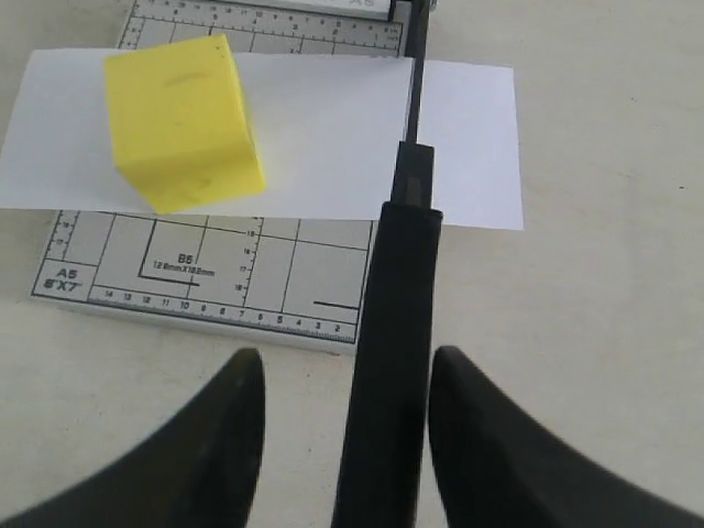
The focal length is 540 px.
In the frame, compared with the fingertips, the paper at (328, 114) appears higher.
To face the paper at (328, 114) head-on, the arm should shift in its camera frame up.
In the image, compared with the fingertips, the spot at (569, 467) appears lower.
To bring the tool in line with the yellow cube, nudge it left.
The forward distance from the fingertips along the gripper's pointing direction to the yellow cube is 147 mm.
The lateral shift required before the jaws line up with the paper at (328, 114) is 10 mm left.
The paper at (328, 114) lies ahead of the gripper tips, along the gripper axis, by 228 mm.
